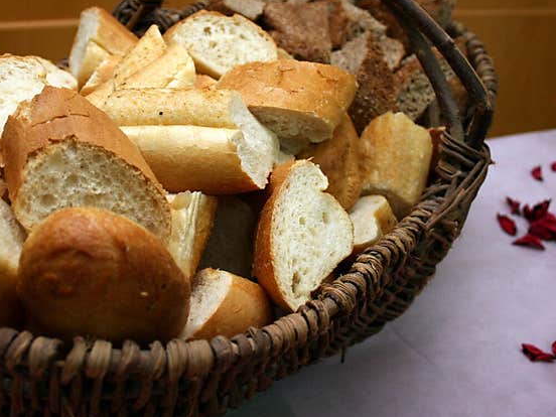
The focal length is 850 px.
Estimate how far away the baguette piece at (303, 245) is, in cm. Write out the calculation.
Endpoints: (296, 159), (295, 312)
Physical span ≈ 8.0 cm
Span in the image = √((296 − 295)² + (312 − 159)²) = 153 px
Distance from the camera = focal length × physical span / span in the image = 850 × 8.0 / 153 = 44.4 cm
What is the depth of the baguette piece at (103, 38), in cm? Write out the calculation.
Endpoints: (69, 70), (126, 28)
Physical span ≈ 4.8 cm
Span in the image = √((126 − 69)² + (70 − 28)²) = 71 px
Distance from the camera = focal length × physical span / span in the image = 850 × 4.8 / 71 = 57.5 cm
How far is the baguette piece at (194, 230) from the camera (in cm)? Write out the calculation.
Endpoints: (188, 191), (192, 279)
Physical span ≈ 4.4 cm
Span in the image = √((192 − 188)² + (279 − 191)²) = 88 px
Distance from the camera = focal length × physical span / span in the image = 850 × 4.4 / 88 = 42.5 cm
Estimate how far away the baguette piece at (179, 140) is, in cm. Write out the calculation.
Endpoints: (100, 106), (278, 158)
Physical span ≈ 9.8 cm
Span in the image = √((278 − 100)² + (158 − 106)²) = 185 px
Distance from the camera = focal length × physical span / span in the image = 850 × 9.8 / 185 = 45.0 cm
